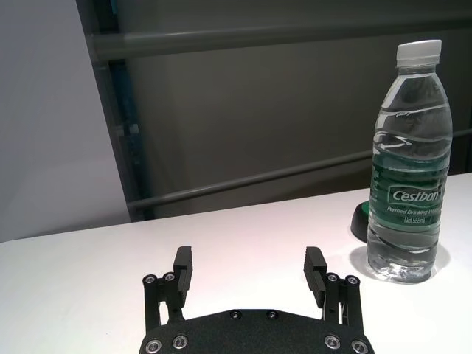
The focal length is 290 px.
Looking through the camera, the bottle is about 24.5cm away.
Physically, the bottle is about 22.6cm in length.
